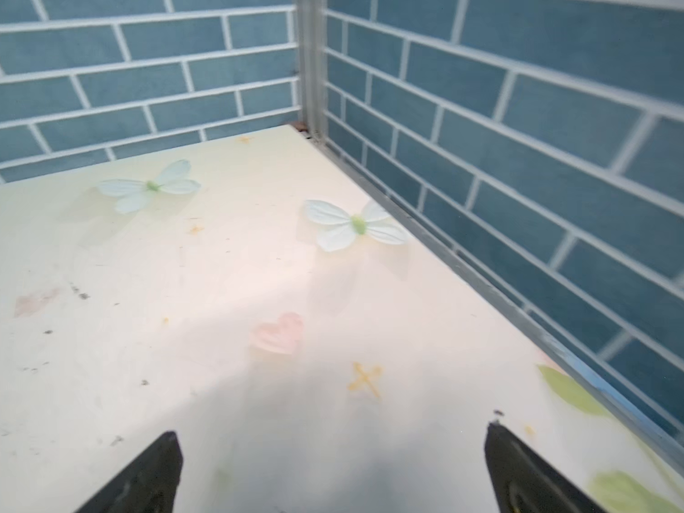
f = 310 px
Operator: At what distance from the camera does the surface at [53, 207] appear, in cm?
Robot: Roughly 30.8cm.
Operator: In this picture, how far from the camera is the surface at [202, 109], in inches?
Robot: 15.9in from the camera.
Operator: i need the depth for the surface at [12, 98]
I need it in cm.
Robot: Roughly 30.8cm.
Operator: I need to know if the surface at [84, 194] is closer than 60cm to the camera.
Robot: yes
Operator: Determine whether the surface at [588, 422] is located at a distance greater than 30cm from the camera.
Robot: no
